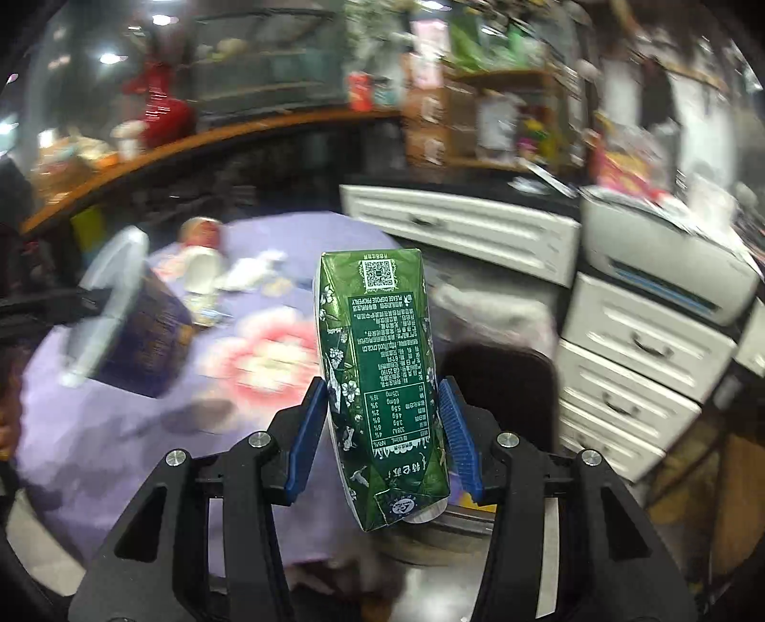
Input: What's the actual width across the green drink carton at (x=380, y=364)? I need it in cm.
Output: ~4.3 centimetres.
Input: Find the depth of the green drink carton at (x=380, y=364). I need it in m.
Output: ~0.109 metres.
